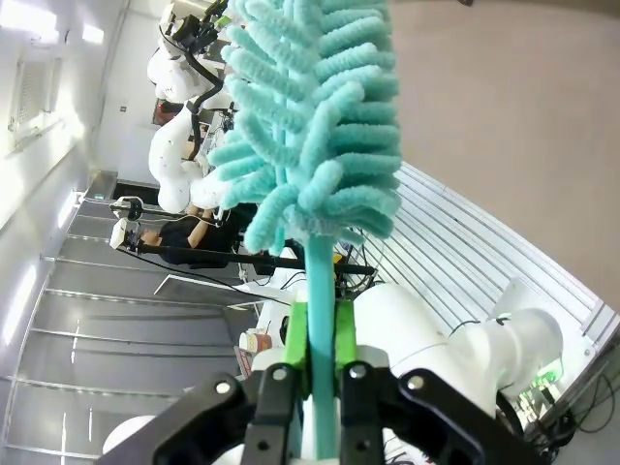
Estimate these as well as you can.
Of the surface at (65, 305) and the teal fluffy duster seen at (310, 116), the more distant from the viewpoint is the surface at (65, 305).
The distance from the surface at (193, 411) to the teal fluffy duster seen at (310, 116) is 9.8 cm.
The surface at (36, 334) has a depth from the camera of 271.6 cm.
The surface at (68, 232) sits deeper in the scene than the surface at (227, 416), by 406.4 cm.
The surface at (193, 411) is at a depth of 8.5 cm.
In this photo, of the surface at (544, 108) and the surface at (199, 42), the one closer to the camera is the surface at (544, 108).
The distance separating the surface at (199, 42) and the surface at (544, 108) is roughly 77.3 cm.
A string stretched from the surface at (68, 232) to the surface at (65, 305) would measure 144.5 cm.
